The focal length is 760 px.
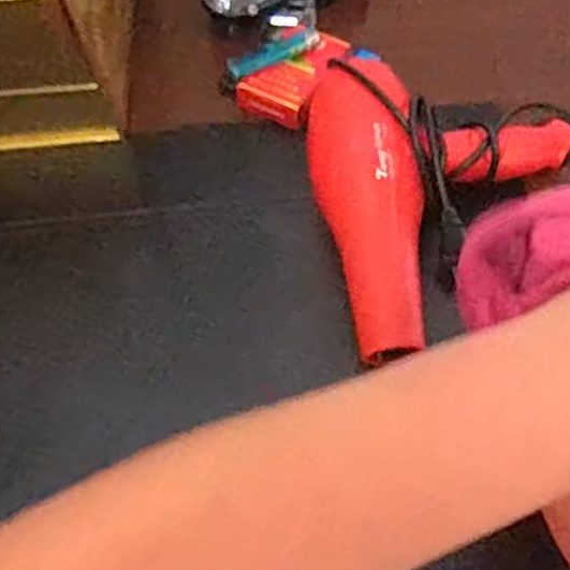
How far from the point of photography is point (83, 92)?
592mm

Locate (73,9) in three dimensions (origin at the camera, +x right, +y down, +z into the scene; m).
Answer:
(-0.136, -0.186, 0.534)

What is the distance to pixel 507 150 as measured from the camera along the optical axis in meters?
0.550

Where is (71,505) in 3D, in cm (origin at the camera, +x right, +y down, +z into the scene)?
(-6.4, 6.8, 26.3)

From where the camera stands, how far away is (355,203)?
1.656 feet

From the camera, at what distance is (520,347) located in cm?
23.7

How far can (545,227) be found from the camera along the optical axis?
1.162 ft

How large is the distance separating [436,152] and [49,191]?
0.351 meters

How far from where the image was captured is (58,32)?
0.529 metres

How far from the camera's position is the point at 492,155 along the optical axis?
53.4 cm

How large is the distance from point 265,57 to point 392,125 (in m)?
0.166

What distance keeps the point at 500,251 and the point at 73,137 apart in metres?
0.388

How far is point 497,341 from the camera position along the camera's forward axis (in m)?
0.242

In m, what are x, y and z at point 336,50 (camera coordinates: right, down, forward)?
(0.046, -0.199, 0.633)

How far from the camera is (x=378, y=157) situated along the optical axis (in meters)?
0.499

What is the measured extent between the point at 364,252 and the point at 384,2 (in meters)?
0.352
